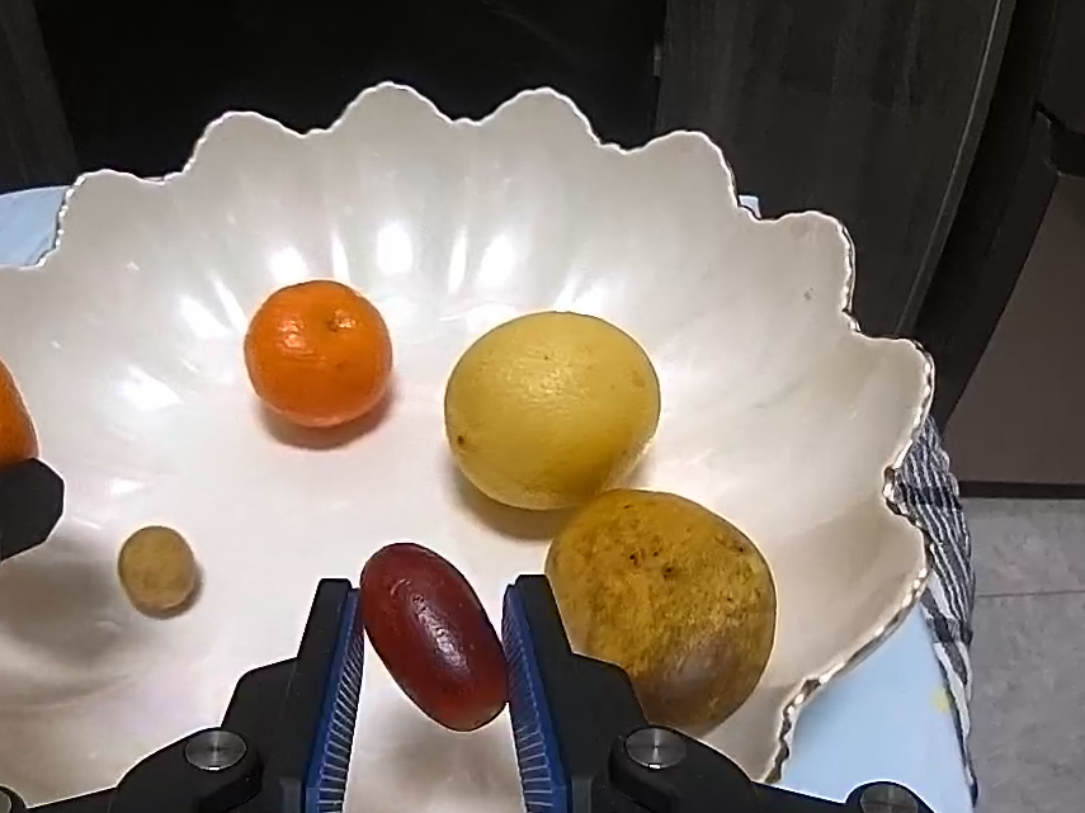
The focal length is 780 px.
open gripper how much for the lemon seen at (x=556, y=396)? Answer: Approximately 5.7 centimetres.
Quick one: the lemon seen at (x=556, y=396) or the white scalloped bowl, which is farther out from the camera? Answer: The white scalloped bowl.
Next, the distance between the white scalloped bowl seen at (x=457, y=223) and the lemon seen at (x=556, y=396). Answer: The distance is about 12.7 centimetres.
